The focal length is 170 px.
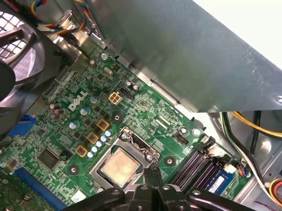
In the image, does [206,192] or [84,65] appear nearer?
[206,192]

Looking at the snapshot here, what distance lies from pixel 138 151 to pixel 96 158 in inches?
1.80

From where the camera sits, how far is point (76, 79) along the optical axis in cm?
19.7

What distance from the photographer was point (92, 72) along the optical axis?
198 millimetres

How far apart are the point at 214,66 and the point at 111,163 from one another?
148 mm

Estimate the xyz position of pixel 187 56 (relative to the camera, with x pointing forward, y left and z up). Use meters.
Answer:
(0.090, -0.024, 0.027)

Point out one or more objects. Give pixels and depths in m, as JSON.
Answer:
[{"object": "cpu", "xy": [119, 166], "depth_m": 0.186}, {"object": "fan", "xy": [17, 30], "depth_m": 0.121}, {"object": "green board", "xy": [66, 131], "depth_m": 0.194}]

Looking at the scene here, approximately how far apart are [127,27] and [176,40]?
4.5cm

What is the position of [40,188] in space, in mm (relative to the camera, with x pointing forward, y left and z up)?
(185, 108, -87)

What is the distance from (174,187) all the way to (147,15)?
105 millimetres

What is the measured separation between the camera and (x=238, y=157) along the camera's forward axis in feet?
0.64

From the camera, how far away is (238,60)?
0.06m

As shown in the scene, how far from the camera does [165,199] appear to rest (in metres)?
0.09

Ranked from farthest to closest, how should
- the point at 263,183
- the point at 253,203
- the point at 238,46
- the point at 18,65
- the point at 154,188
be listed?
the point at 253,203
the point at 263,183
the point at 18,65
the point at 154,188
the point at 238,46

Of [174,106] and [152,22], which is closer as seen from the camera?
[152,22]

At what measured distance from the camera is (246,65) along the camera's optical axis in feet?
0.21

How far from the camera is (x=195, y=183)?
0.18 metres

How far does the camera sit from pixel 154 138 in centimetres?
19.3
